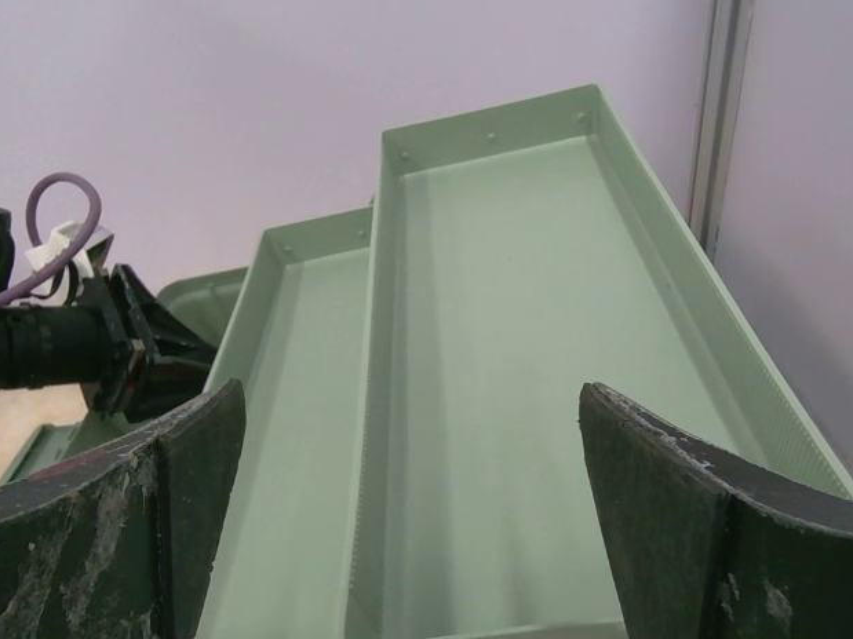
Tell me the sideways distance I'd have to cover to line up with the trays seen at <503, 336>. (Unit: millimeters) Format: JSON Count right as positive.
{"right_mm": 46}
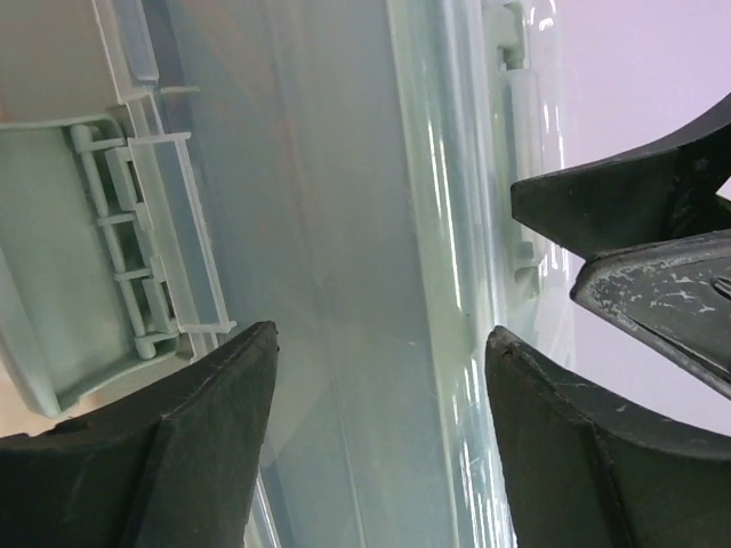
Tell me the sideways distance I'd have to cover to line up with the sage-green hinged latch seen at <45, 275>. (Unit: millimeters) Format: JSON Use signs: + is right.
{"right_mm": -92}
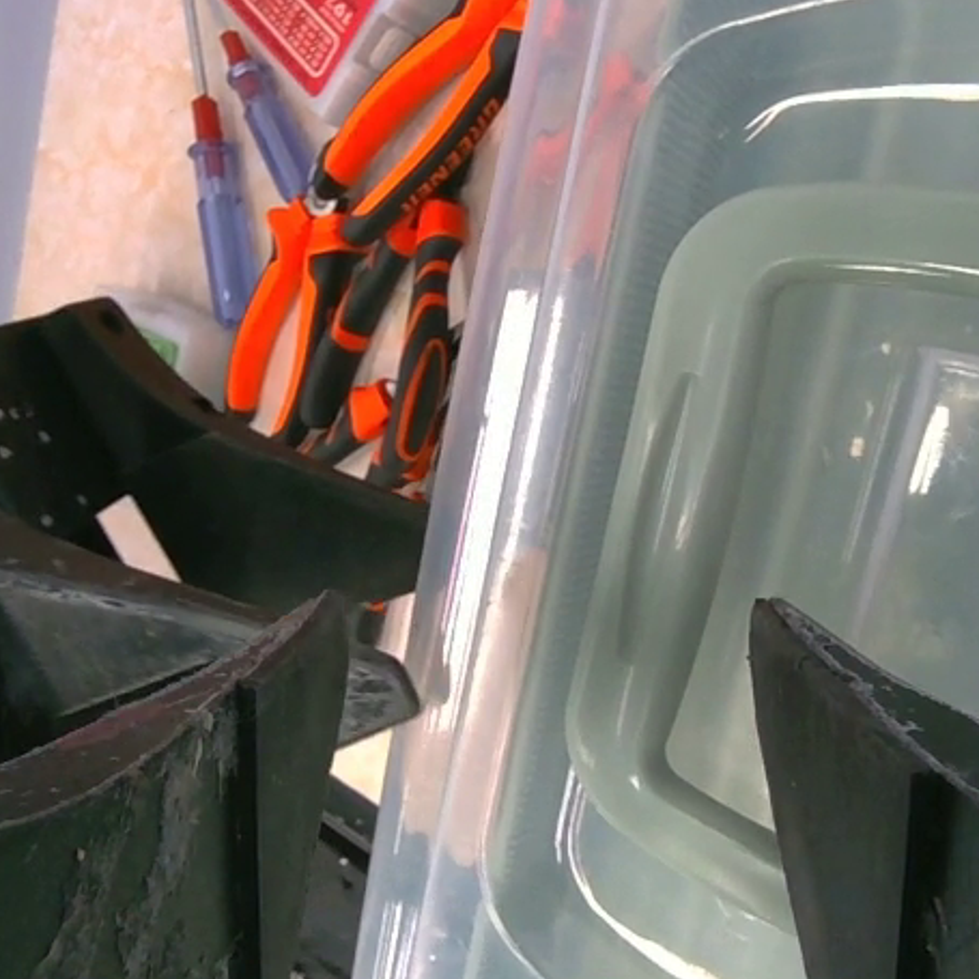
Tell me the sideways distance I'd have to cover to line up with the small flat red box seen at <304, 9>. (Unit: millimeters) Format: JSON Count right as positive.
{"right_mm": -114}
